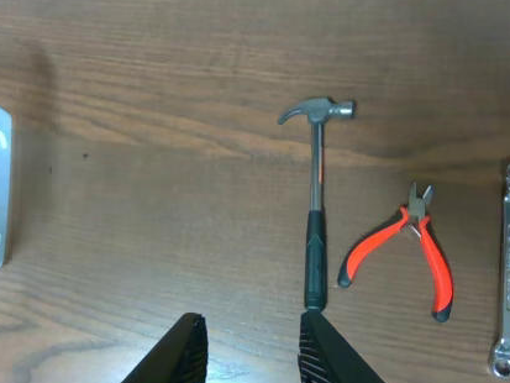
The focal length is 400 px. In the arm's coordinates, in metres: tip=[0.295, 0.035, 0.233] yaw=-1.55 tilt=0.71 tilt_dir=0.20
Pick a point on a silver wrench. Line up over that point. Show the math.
Silver wrench: pixel (500, 363)
Going straight down, the gripper lands at: (290, 320)
Gap right in the picture ≈ 0.155 m
Gap up in the picture ≈ -0.029 m
Picture right, in the arm's axes = (cos(yaw), sin(yaw)) = (cos(-1.55), sin(-1.55)) = (0.021, -1.000)
Picture up, in the arm's axes = (-sin(yaw), cos(yaw)) = (1.000, 0.021)
Move = gap right * picture right + gap up * picture up = 0.155 * (0.021, -1.000) + (-0.029) * (1.000, 0.021) = (-0.026, -0.156) m
New position = tip + move = (0.295, 0.035) + (-0.026, -0.156) = (0.269, -0.121) m
Distance to move = sqrt((-0.026)^2 + (-0.156)^2) = 0.158 m
Lined up to begin with (within 0.02 m)? 0.158 >= 0.02, so no
